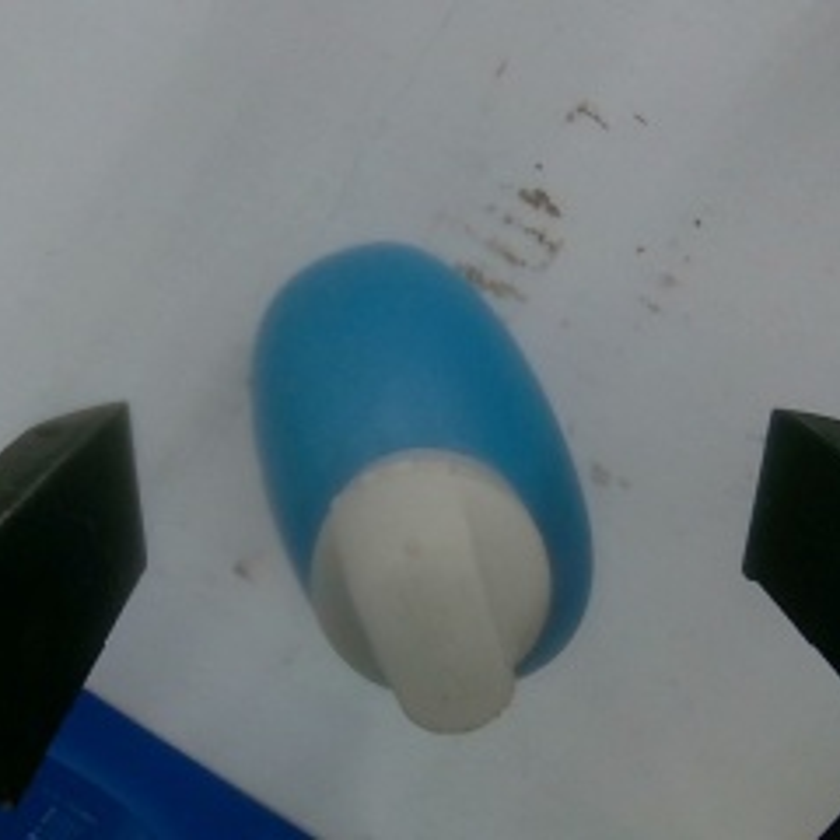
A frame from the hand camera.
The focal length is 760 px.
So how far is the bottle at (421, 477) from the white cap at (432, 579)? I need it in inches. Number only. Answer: 0.6
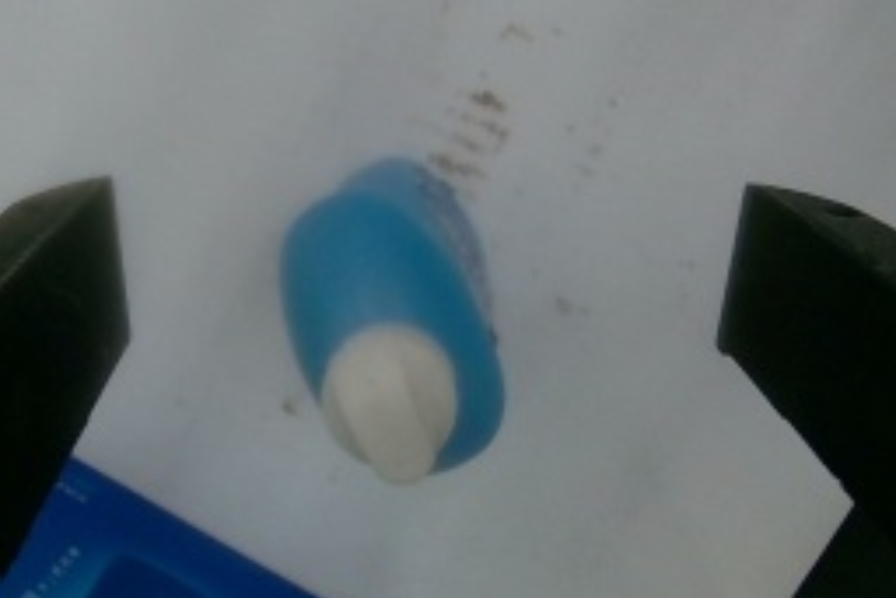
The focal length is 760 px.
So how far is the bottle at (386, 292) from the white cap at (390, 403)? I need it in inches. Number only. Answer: 1.4
